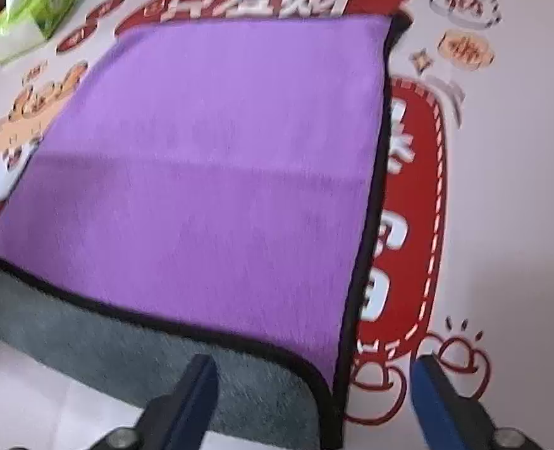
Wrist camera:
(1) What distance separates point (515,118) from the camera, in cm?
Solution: 24.2 cm
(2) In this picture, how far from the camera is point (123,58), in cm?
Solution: 33.6 cm
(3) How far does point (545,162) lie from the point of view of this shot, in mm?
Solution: 220 mm
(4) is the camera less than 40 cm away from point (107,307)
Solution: yes
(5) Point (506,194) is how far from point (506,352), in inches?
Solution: 4.0 in
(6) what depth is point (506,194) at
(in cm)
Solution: 21.1 cm
